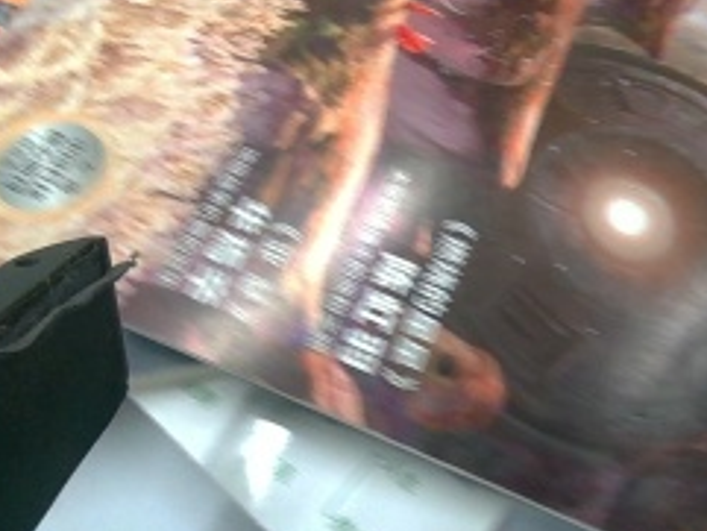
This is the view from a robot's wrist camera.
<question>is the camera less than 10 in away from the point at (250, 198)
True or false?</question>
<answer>true</answer>
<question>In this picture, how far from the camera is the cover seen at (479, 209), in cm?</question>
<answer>13.8</answer>
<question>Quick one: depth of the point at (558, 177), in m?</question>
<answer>0.142</answer>
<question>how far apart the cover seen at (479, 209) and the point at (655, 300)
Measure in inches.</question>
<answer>1.6</answer>
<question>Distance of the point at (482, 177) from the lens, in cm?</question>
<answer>14.2</answer>
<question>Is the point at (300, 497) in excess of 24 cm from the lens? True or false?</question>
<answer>false</answer>
